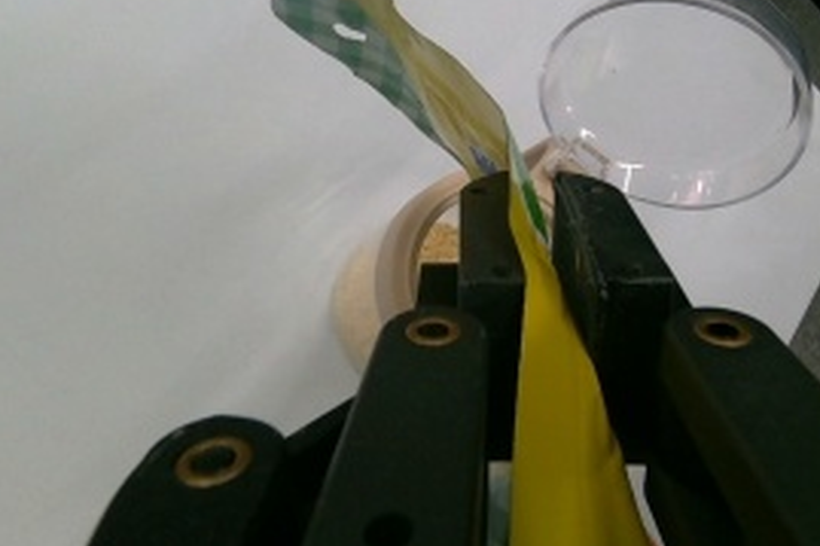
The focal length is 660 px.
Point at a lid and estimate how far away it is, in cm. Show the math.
Position in the image: (675, 89)
Endpoints: (600, 7), (774, 181)
Size in pixels = √((774 − 600)² + (181 − 7)²) = 246 px
True size ≈ 7.4 cm
Depth = focal length × true size ÷ size in pixels = 660 × 7.4 ÷ 246 = 19.9 cm
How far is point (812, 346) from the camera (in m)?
1.314
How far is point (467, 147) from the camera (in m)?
0.160
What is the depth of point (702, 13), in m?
0.174
